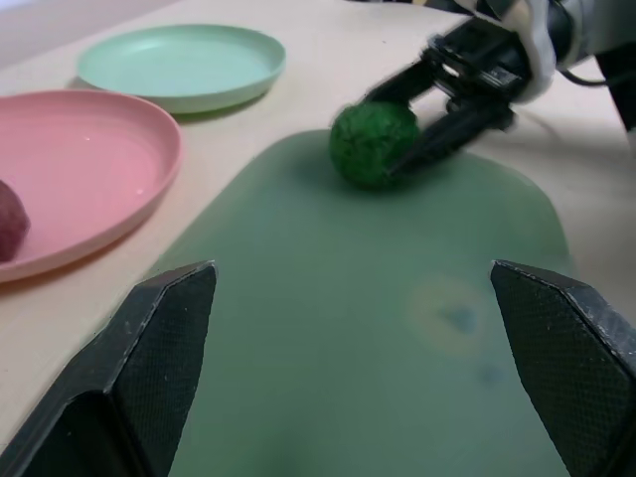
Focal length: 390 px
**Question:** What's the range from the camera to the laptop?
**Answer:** Laptop not visible.

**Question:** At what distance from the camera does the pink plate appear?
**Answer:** 27.2 centimeters.

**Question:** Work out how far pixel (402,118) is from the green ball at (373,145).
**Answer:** 2.7 centimeters.

